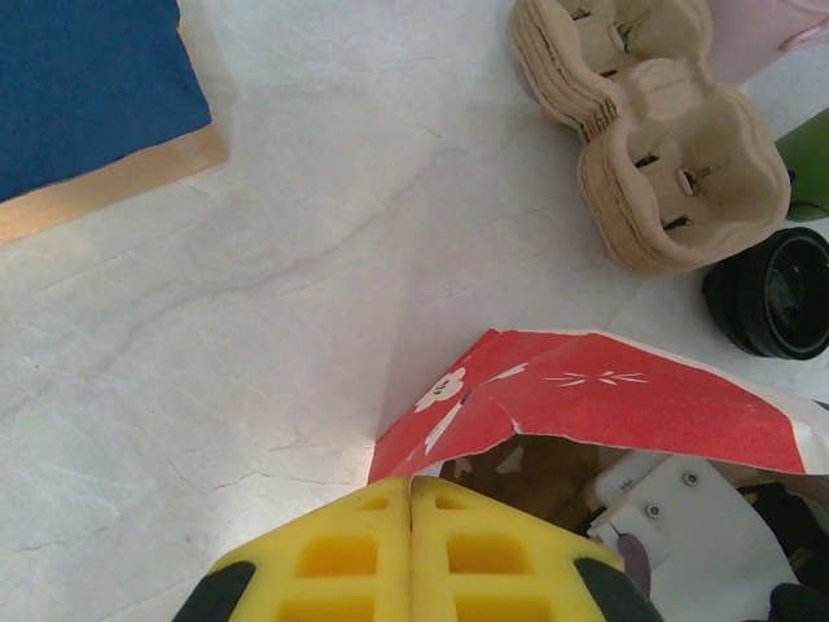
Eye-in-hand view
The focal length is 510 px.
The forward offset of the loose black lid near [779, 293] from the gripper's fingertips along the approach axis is 25.8cm.
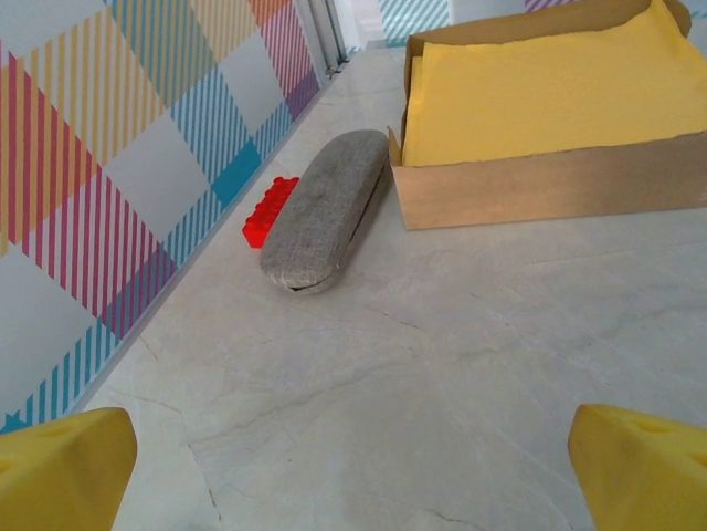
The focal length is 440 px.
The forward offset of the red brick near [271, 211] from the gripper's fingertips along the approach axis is 25.6cm.
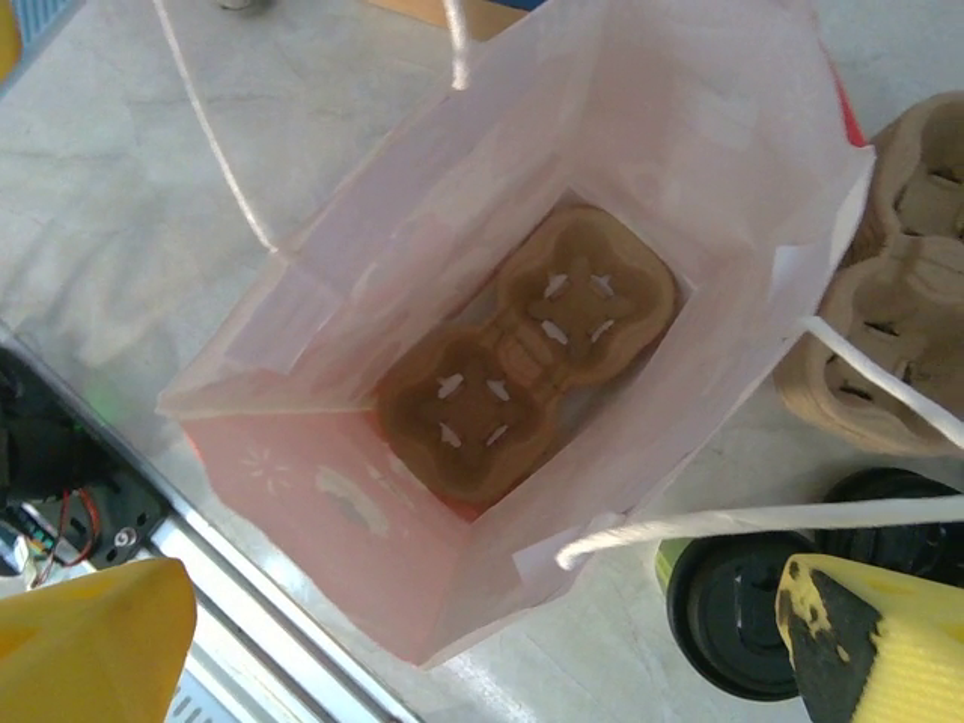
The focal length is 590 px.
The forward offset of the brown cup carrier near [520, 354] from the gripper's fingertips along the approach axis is 29.6cm.
